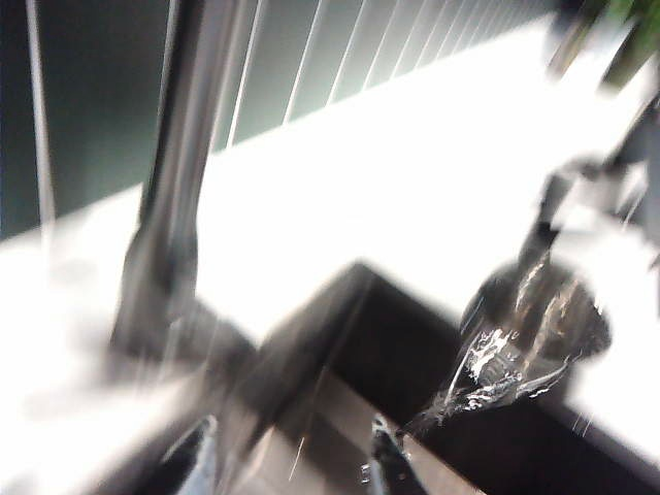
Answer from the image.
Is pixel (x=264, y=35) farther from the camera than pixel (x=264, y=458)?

no

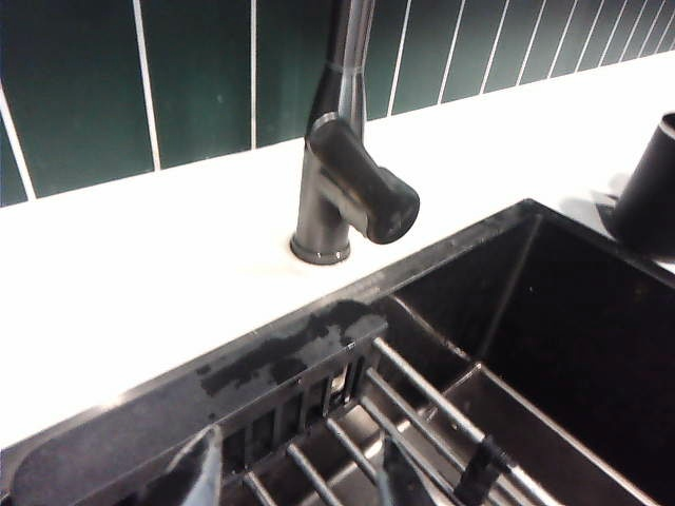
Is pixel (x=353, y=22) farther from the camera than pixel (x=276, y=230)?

no

